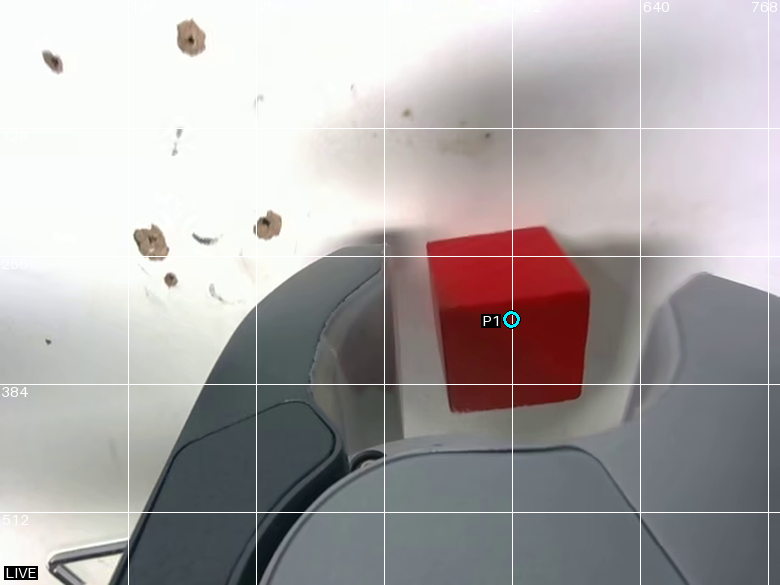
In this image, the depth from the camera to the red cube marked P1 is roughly 12.5 centimeters.
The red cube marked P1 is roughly 3.9 centimeters across.
